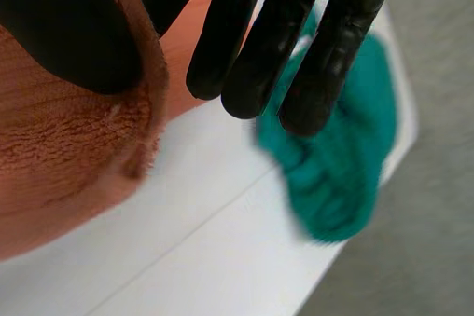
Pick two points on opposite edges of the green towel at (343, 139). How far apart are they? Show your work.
Physical size ≈ 10.3 cm
Opposite edges: (270, 154), (395, 129)
Size in pixels = √((395 − 270)² + (154 − 129)²) = 127 px
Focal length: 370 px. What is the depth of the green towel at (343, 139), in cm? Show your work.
Depth = focal length × physical size / size in pixels = 370 × 10.3 / 127 = 30.0 cm
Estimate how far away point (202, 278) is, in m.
0.263
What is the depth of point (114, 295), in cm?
21.8
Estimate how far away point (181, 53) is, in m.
0.274
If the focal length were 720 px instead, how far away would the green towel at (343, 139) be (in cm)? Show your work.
Depth = focal length × physical size / size in pixels = 720 × 10.3 / 127 = 58.4 cm
